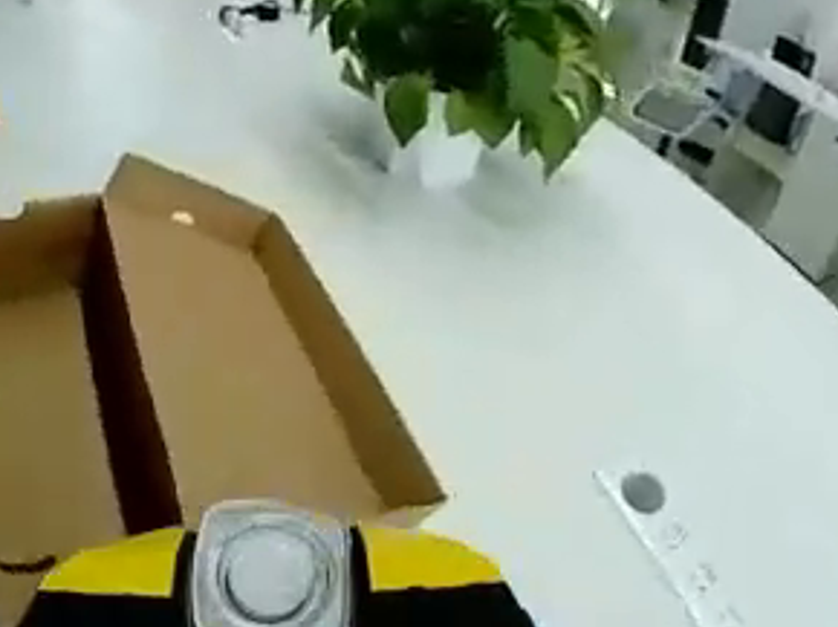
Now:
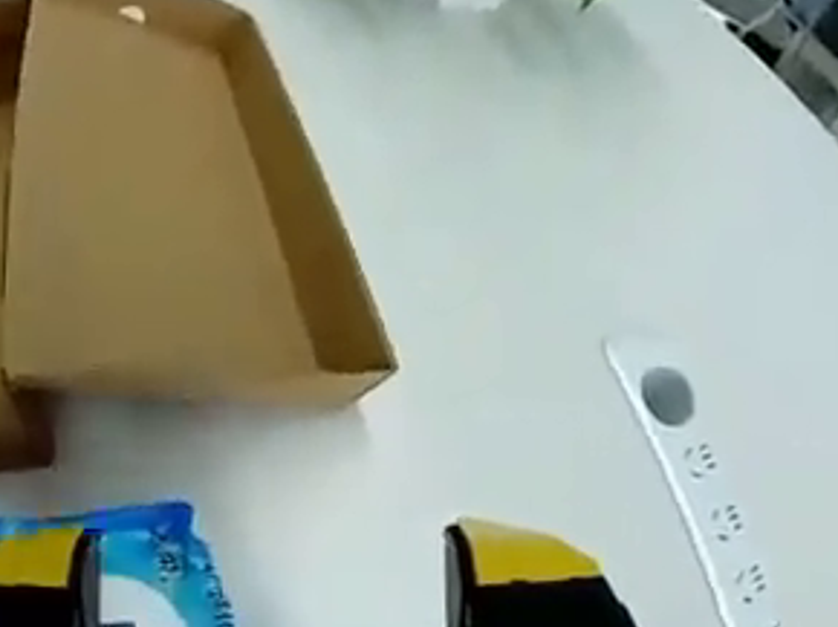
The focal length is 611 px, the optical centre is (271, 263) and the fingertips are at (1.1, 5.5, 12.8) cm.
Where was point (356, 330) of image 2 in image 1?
[414, 477]
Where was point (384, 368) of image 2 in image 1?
[436, 501]
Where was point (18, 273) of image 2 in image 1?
[174, 463]
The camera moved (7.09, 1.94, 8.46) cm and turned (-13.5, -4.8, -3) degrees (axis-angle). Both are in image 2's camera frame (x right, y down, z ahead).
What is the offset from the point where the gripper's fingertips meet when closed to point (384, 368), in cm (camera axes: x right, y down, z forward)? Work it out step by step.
Same point in image 1: (436, 501)
Lens distortion: too large to triangulate
Estimated depth ≈ 25.6 cm
Right of the camera = (x - centre x) · depth / focal length = (384 - 271) · 25.6 / 611 = 4.7 cm
Down from the camera = (y - centre y) · depth / focal length = (368 - 263) · 25.6 / 611 = 4.4 cm
Offset = (right, down, depth) - fingertips = (4.7, 4.4, 25.6) - (1.1, 5.5, 12.8) = (3.6, -1.1, 12.8) cm
Is that point where the fingertips would close? no
